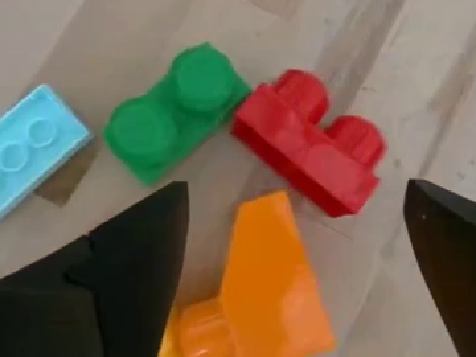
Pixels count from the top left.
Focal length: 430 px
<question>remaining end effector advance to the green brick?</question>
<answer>about 58 mm</answer>
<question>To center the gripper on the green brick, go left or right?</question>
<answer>left</answer>
